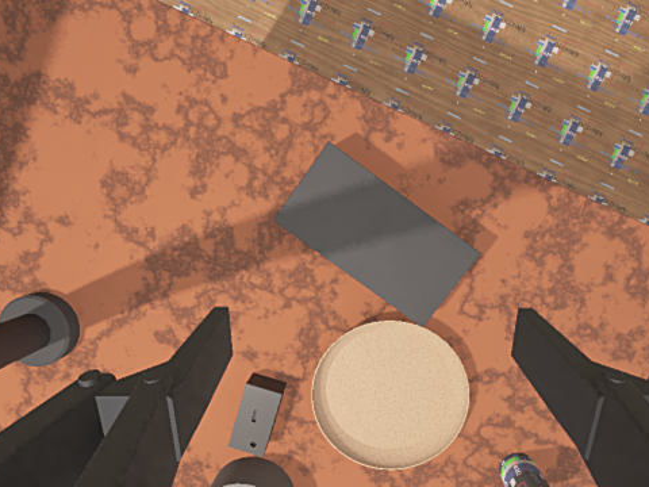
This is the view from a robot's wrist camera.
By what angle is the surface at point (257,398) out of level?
0 degrees.
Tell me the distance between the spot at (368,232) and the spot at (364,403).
8.7 inches.
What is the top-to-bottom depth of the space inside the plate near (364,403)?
0.7 inches.
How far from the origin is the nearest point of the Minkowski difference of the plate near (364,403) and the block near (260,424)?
1.3 inches.
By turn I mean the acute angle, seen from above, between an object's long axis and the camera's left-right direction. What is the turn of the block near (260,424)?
73 degrees.
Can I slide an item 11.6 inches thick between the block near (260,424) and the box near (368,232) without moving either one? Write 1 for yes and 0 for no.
0
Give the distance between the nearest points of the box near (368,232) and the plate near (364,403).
0.2 inches.
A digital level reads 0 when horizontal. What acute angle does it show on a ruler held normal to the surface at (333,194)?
90 degrees.
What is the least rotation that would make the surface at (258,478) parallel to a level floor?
90 degrees.
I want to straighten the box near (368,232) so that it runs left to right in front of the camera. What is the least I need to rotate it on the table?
35 degrees.
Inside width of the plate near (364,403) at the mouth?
7.3 inches.
